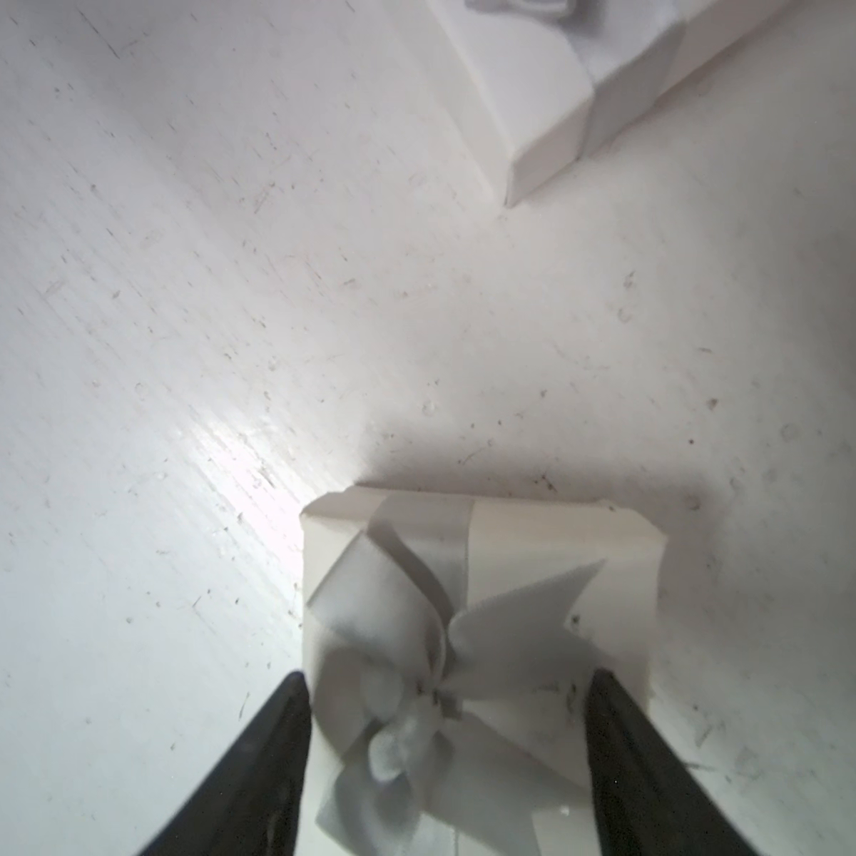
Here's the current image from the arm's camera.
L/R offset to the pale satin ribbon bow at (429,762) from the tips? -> 0.4 centimetres left, roughly.
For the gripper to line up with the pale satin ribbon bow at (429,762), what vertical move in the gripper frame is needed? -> A correction of 0.6 centimetres down.
